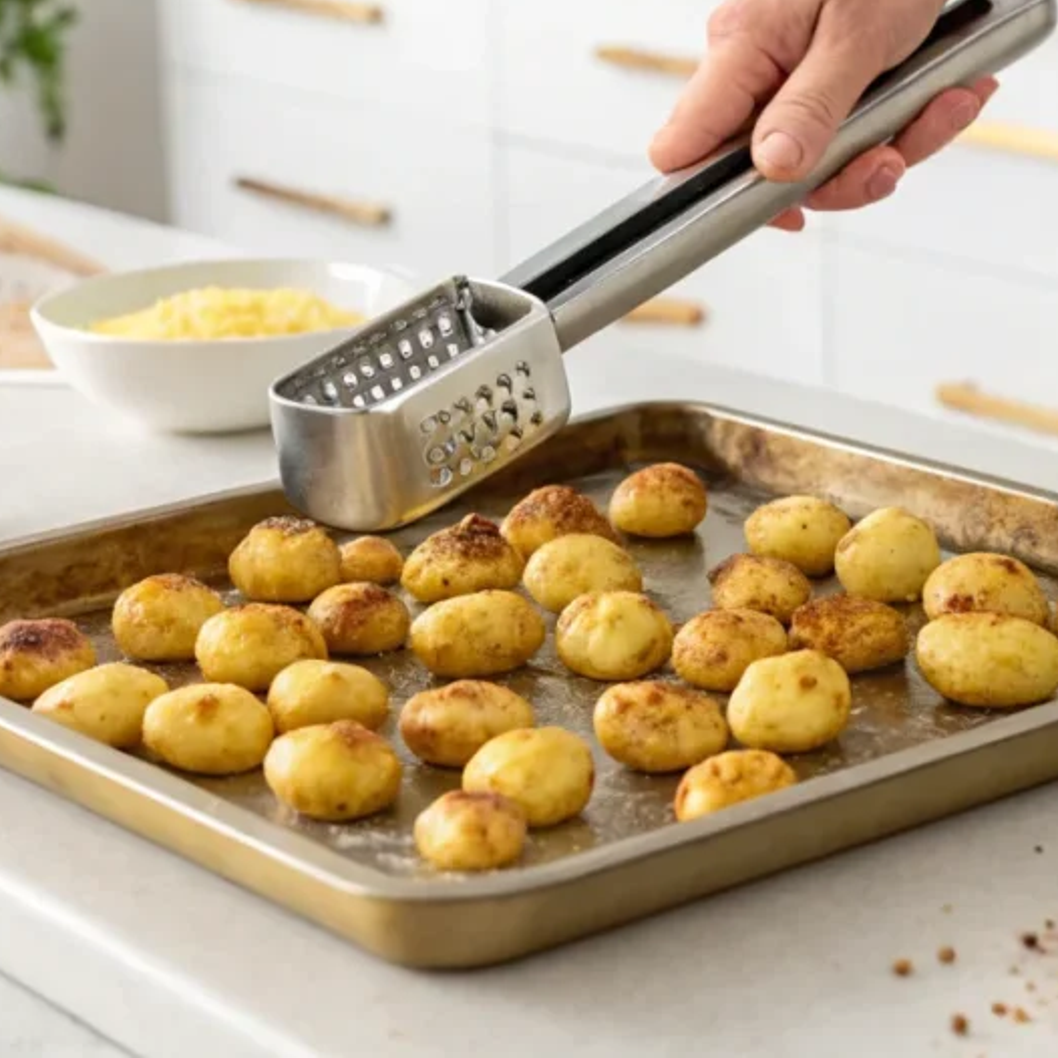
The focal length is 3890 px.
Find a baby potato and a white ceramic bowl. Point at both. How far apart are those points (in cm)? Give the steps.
Baby potato: at (990, 658), depth ≈ 123.2 cm
White ceramic bowl: at (204, 363), depth ≈ 157.9 cm
Gap in the image plane ≈ 30.3 cm
Depth gap = 157.9 - 123.2 = 34.7 cm
Distance = √(gap in the image plane² + depth gap²) = √(30.3² + 34.7²) = 46.1 cm
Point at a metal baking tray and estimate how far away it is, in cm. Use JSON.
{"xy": [624, 823], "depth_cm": 116.7}
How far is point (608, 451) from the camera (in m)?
1.521
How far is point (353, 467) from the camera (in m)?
1.283
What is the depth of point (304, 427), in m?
1.294
